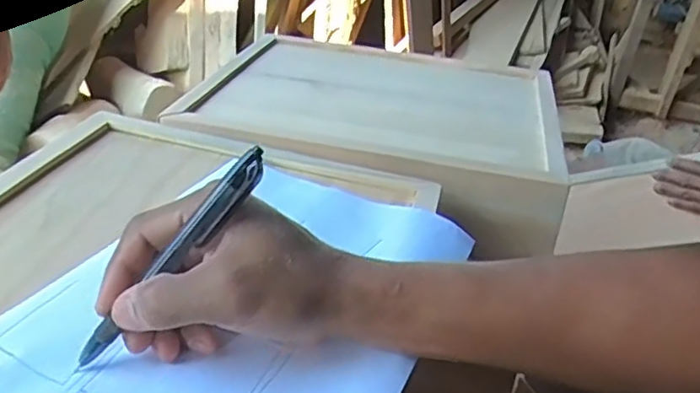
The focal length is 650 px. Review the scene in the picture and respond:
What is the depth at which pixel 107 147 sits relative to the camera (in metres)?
0.53

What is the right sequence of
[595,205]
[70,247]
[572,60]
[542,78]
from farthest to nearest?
[572,60], [595,205], [542,78], [70,247]

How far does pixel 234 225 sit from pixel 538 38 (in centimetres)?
194.2

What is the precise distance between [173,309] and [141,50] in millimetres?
1905

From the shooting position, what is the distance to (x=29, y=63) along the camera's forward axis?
162.8 centimetres

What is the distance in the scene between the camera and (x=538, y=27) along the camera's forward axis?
2166 millimetres

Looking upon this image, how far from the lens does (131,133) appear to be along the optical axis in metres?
0.54

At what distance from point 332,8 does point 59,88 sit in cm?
82.3

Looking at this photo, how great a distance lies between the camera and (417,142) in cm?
57.9

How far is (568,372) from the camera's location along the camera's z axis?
0.34 meters

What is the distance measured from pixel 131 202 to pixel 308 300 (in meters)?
0.21

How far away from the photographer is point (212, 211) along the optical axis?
31.4cm

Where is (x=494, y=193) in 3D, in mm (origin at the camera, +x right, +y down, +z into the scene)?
(119, -2, 538)

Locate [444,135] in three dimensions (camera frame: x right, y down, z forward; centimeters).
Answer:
(8.7, -5.6, 60.3)

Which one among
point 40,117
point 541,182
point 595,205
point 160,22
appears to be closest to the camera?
point 541,182

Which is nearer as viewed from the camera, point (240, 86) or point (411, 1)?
point (240, 86)

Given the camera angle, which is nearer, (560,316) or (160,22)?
(560,316)

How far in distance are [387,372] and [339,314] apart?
4.1cm

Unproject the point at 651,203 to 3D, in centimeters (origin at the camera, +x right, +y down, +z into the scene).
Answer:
(48.9, 1.2, 106.2)

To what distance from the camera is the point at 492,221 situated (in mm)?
550

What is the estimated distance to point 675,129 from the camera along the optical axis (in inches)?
84.74

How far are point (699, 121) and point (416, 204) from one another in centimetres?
199.0

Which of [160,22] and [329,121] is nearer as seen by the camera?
[329,121]
